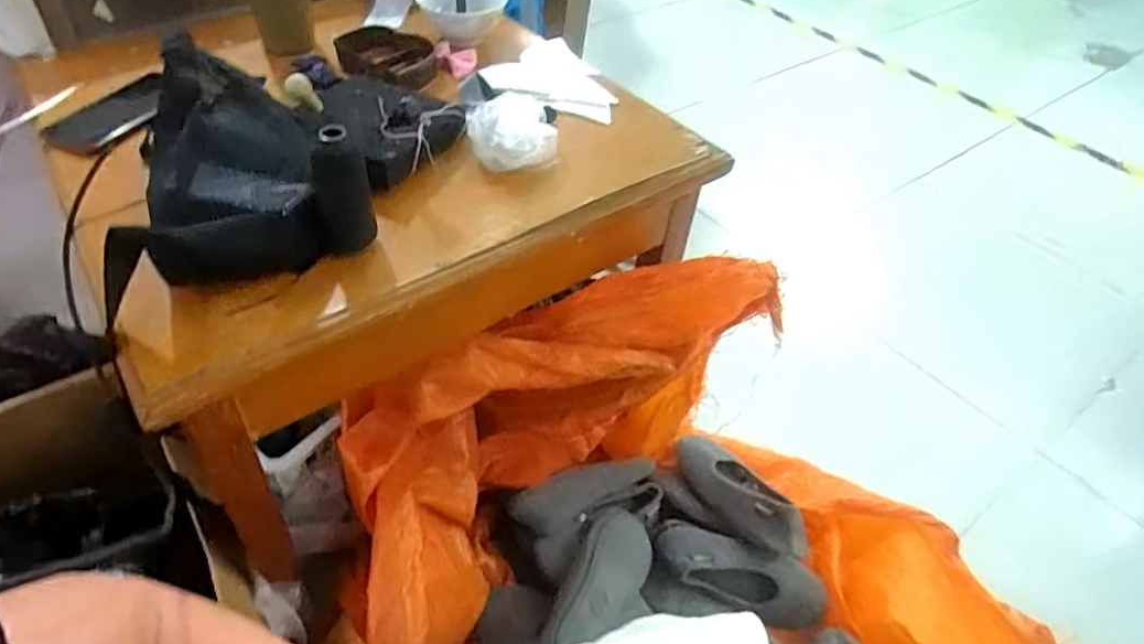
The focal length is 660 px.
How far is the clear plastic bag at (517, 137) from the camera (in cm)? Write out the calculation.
Edges: (466, 132), (557, 132)
Physical size: about 9.6 cm
Size in the image = 557 - 466 = 91 px
Distance from the camera = focal length * physical size / size in the image = 660 * 9.6 / 91 = 69.6 cm
